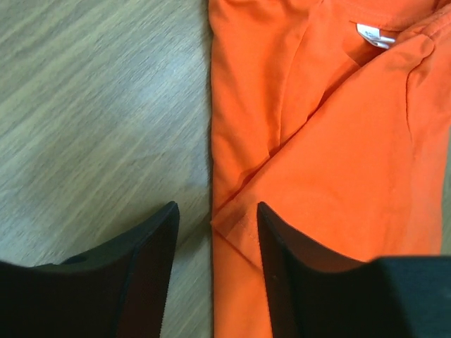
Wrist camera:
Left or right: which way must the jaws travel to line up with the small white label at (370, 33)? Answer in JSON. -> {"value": "right"}
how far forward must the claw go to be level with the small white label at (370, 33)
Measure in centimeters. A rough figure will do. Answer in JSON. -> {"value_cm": 13}
